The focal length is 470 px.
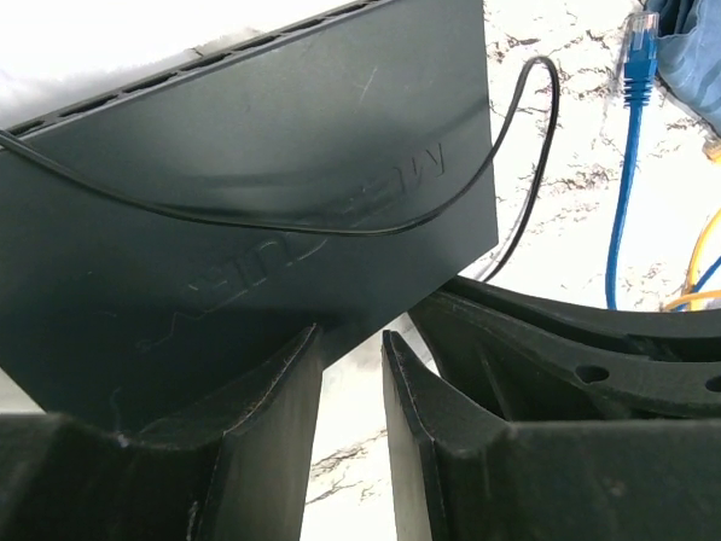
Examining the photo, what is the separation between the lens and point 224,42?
129mm

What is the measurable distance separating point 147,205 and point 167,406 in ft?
0.183

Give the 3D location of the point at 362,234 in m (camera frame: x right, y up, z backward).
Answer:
(0.001, 0.011, -0.148)

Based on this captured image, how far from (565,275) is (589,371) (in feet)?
0.527

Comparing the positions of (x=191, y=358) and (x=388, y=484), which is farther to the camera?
(x=388, y=484)

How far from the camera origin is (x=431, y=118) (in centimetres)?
14.9

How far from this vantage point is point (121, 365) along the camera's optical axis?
0.115 m

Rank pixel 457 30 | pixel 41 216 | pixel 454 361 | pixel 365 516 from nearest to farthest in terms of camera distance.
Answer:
pixel 41 216
pixel 457 30
pixel 454 361
pixel 365 516

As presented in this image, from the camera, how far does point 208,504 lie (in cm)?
5.9

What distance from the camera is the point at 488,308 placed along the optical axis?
180 millimetres

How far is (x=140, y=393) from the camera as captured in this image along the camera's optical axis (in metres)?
0.121

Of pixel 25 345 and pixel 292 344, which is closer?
pixel 25 345

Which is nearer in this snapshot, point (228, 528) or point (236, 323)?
point (228, 528)

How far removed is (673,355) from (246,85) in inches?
5.79

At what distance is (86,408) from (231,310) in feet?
0.137

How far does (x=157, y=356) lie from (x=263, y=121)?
0.214ft

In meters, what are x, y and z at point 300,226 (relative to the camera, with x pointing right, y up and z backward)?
(-0.017, 0.012, -0.133)

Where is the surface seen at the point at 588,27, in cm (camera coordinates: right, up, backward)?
(10.7, 11.4, -22.1)

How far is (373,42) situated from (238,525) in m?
0.117

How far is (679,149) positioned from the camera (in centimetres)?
32.9

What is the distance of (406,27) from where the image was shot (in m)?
0.132

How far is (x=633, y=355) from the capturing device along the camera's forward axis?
0.148m

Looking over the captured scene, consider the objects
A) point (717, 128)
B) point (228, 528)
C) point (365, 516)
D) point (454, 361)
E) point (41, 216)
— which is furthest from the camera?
point (717, 128)
